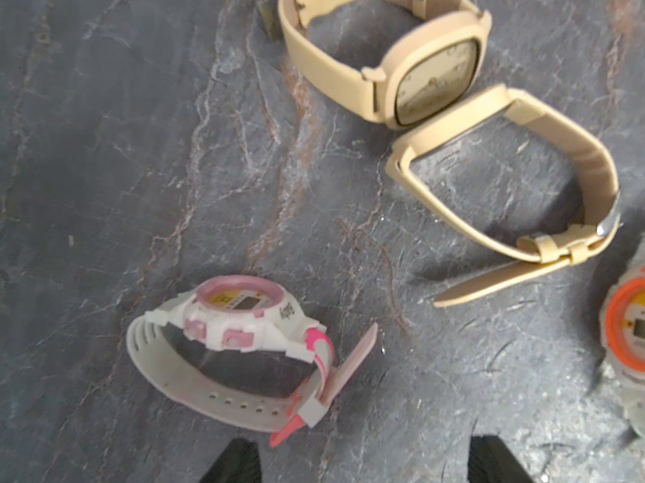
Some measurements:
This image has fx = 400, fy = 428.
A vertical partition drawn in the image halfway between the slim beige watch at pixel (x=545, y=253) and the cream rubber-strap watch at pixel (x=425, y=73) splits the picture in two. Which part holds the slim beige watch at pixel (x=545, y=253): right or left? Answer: Right.
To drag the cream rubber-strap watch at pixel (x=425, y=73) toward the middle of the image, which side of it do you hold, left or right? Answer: Left.
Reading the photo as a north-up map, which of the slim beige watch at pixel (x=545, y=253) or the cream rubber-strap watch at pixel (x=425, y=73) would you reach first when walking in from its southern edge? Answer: The slim beige watch.
